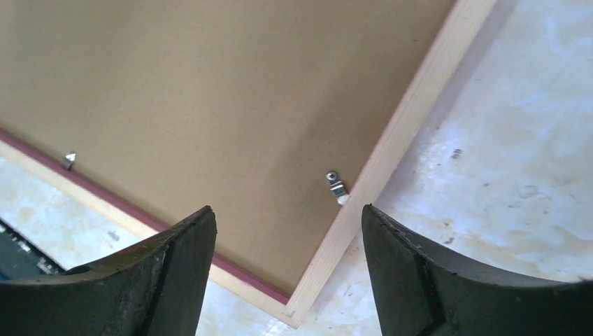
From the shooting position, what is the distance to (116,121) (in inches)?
9.09

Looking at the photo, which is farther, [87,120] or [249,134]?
[87,120]

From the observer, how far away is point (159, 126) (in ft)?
0.729

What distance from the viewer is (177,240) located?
98 millimetres

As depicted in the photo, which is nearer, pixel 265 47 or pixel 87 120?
pixel 265 47

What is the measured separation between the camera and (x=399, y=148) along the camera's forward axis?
0.580 feet

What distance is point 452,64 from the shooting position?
15.9cm

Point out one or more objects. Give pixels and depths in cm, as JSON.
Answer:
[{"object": "small metal clip", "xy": [336, 187], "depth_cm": 19.8}]

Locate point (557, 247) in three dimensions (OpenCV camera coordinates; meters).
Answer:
(0.153, 0.045, 0.175)

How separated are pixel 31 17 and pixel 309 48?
215mm

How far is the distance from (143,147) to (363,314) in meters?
0.208

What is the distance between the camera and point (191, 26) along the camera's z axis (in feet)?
0.638

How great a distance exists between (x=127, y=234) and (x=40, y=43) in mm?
165

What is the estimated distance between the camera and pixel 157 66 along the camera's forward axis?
0.685ft

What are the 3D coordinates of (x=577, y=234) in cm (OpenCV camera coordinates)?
(16.0, 3.7, 17.1)

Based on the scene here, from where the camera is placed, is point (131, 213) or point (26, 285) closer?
point (26, 285)

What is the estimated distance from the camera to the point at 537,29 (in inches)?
5.87

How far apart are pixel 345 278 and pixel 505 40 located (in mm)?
174
